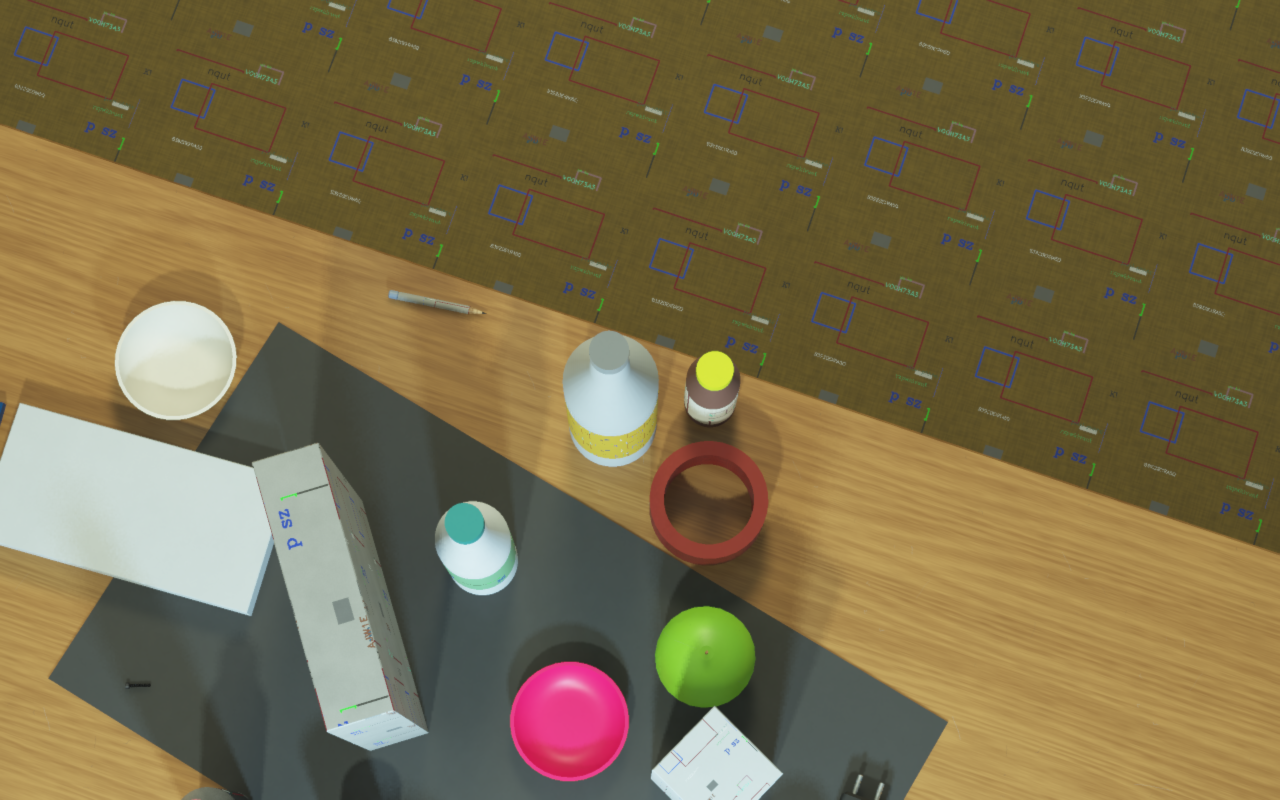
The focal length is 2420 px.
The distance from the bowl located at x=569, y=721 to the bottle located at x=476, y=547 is 0.23 m.
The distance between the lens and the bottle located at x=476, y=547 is 1.88 m.
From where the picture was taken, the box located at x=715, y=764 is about 1.85 m away.
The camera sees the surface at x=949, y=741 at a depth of 2.04 m.
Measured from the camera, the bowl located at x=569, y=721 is 2.04 m away.
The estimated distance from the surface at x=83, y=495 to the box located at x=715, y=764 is 0.60 m.
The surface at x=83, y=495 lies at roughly 2.05 m from the camera.
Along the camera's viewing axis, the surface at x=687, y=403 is 2.05 m out.
